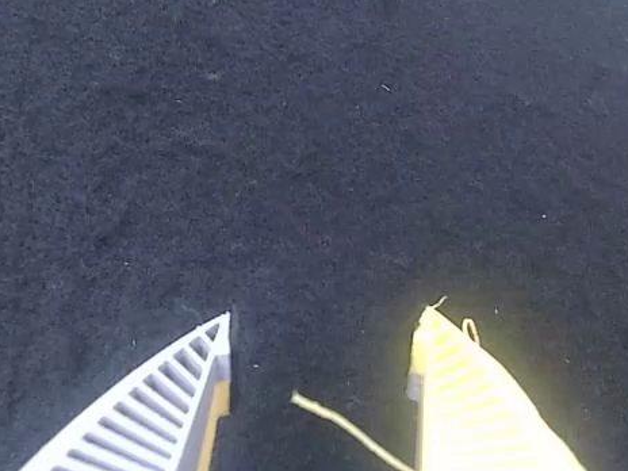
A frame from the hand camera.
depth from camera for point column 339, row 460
6.7 inches
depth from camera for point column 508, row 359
7.7 inches
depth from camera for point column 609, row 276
8.6 inches
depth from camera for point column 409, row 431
7.0 inches
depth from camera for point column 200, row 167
8.0 inches
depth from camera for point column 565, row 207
9.0 inches
